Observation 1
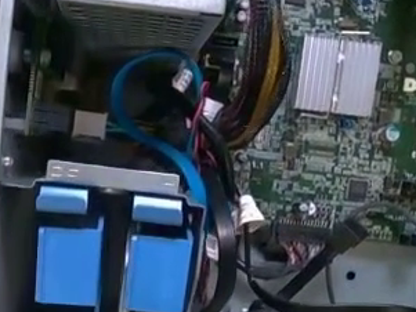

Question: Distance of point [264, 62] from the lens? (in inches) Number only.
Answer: 9.7

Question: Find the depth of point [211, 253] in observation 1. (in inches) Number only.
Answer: 8.9

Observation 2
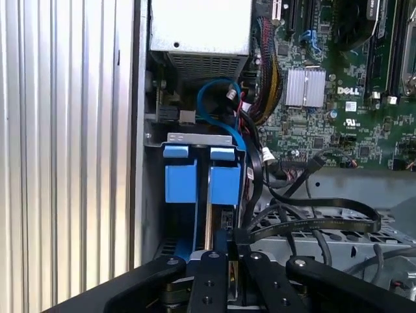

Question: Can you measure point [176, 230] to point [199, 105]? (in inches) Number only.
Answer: 6.0

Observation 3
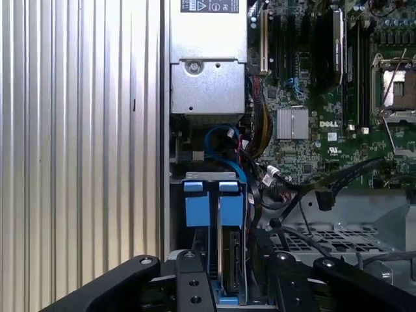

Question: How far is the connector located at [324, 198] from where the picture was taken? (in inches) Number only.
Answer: 6.8

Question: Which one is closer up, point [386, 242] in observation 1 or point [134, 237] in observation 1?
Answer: point [134, 237] in observation 1

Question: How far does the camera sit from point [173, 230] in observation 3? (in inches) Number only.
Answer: 10.1

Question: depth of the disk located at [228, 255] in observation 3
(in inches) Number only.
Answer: 9.2

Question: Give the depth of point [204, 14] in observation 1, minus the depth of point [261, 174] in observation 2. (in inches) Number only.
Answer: -1.6

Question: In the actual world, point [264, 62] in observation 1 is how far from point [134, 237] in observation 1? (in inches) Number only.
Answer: 4.2

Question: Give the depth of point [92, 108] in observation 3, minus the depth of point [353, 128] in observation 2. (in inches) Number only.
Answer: 2.8

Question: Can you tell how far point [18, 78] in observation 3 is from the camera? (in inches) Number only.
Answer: 14.9

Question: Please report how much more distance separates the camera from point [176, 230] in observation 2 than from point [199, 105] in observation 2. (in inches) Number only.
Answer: 2.7

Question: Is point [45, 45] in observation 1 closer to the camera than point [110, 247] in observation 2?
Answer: yes

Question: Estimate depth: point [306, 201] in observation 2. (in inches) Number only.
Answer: 12.3

